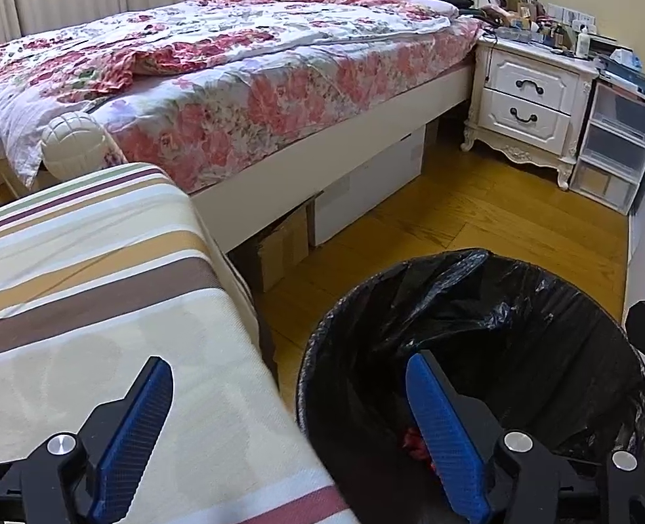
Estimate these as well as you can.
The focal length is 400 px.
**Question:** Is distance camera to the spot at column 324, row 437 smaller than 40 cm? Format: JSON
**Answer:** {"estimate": true}

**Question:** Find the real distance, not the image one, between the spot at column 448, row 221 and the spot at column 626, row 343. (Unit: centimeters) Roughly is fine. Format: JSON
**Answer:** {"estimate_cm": 109}

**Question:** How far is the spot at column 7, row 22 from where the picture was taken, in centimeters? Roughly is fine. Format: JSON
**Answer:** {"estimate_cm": 158}

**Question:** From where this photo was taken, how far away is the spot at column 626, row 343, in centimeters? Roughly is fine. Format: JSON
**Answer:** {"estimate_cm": 25}

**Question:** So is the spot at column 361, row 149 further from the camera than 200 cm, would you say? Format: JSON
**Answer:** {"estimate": false}

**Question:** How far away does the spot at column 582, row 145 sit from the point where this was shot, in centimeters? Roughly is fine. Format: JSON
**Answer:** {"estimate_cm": 136}

